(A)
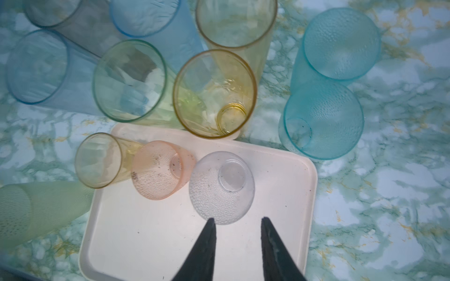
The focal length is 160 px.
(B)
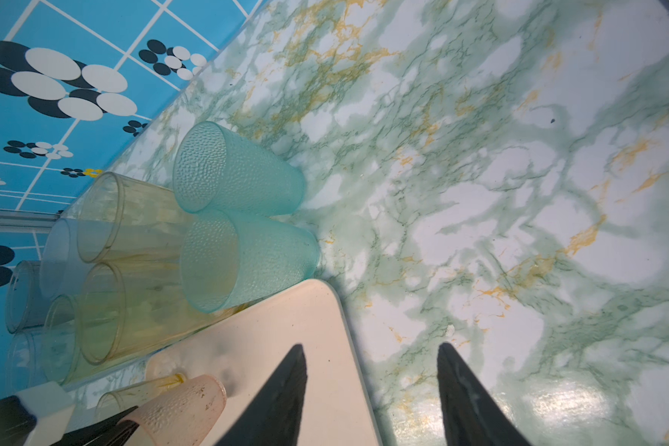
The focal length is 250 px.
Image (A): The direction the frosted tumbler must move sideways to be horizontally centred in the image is right.
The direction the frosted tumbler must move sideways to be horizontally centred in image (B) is right.
